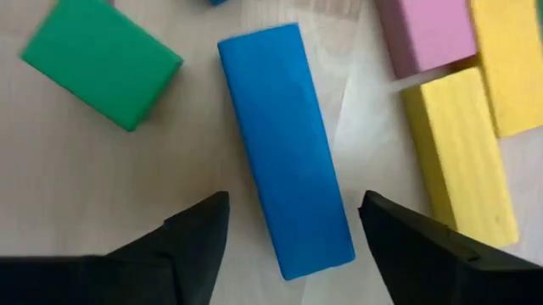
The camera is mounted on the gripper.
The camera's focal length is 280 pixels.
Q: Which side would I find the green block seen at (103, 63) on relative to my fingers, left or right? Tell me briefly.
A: I'm going with left.
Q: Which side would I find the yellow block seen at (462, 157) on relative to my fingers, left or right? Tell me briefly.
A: I'm going with right.
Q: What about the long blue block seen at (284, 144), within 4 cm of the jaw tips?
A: Yep.
